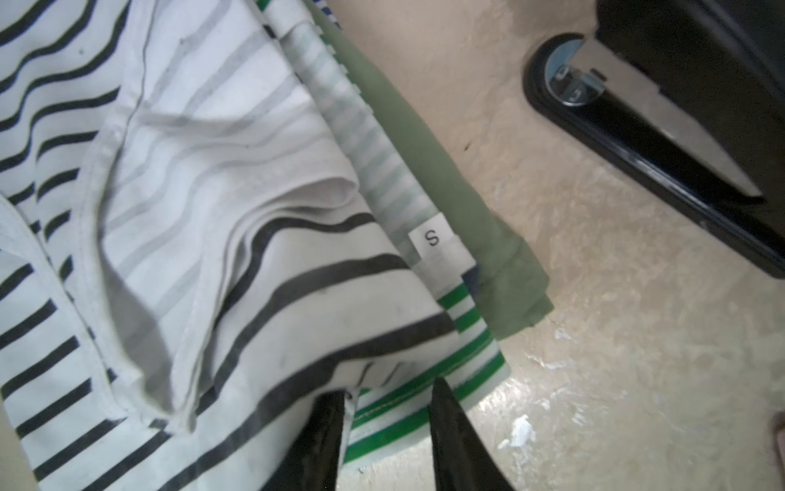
> my fingertips and the green-striped garment seen at 472,314, less than 53 millimeters apart? Return a boolean.
true
